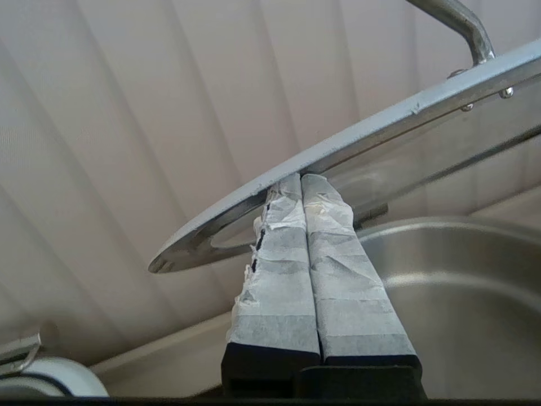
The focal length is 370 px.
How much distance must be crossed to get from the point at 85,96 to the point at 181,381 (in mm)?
340

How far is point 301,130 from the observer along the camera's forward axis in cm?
42.2

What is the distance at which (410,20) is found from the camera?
0.386m

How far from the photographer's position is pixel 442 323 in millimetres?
384

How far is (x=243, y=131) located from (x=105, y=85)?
143mm

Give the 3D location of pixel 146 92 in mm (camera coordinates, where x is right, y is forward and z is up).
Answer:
(-122, 363, 108)

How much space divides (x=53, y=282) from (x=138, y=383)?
0.542 ft

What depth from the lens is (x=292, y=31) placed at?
0.364 meters

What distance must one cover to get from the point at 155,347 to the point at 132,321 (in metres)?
0.050

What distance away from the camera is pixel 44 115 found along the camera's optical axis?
1.150 ft

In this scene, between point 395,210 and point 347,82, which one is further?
point 395,210

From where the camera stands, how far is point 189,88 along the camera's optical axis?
1.215ft

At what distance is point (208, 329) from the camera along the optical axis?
47.3 cm

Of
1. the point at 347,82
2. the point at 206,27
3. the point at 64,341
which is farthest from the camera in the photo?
the point at 64,341

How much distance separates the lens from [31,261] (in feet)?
1.392

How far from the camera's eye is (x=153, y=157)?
39.9 centimetres

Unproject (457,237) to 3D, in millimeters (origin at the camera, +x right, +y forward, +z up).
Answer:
(194, 379, -35)

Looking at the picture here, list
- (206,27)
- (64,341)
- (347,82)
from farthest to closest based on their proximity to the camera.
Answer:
(64,341), (347,82), (206,27)

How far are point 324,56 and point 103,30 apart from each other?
0.212 meters

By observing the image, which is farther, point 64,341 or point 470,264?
point 64,341

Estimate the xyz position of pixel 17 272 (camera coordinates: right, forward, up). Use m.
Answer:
(-0.295, 0.425, -0.081)

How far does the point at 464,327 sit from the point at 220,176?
307 mm

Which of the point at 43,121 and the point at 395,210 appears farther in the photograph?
the point at 395,210
